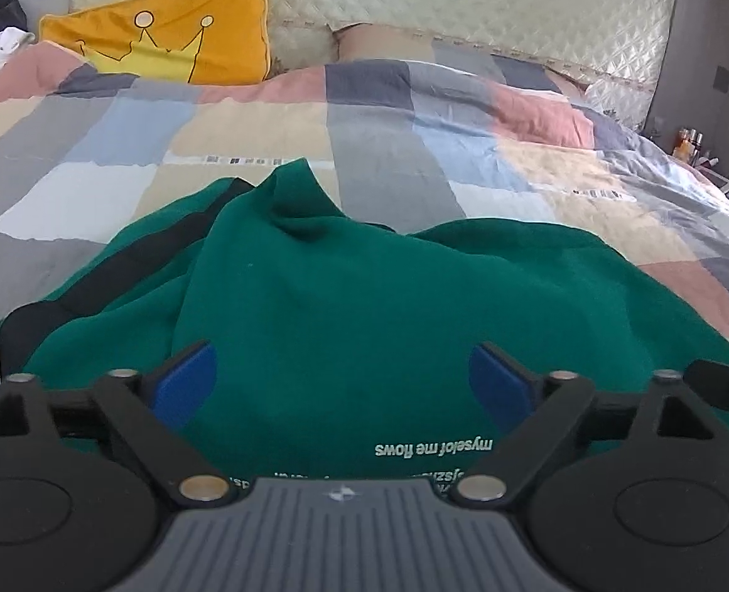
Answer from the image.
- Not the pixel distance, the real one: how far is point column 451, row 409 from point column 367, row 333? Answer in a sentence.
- It's about 60 millimetres.
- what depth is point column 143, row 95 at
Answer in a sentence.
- The camera is 739 millimetres from point column 143, row 95.
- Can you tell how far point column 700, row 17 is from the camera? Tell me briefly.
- Somewhere near 1053 millimetres.
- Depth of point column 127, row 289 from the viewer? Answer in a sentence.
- I'd estimate 270 millimetres.
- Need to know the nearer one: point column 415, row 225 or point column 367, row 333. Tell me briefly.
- Going with point column 367, row 333.
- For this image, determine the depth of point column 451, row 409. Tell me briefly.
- Approximately 225 millimetres.
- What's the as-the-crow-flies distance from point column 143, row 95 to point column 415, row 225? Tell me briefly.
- Just about 573 millimetres.
